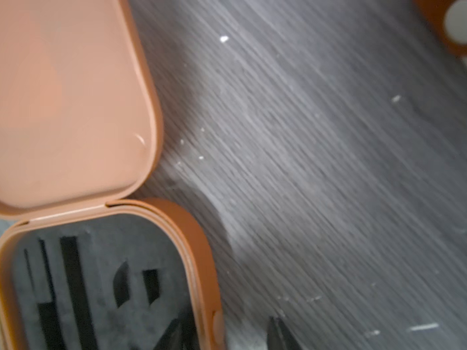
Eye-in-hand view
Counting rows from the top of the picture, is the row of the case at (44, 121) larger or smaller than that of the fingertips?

Smaller.

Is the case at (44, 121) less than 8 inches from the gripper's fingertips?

Yep.

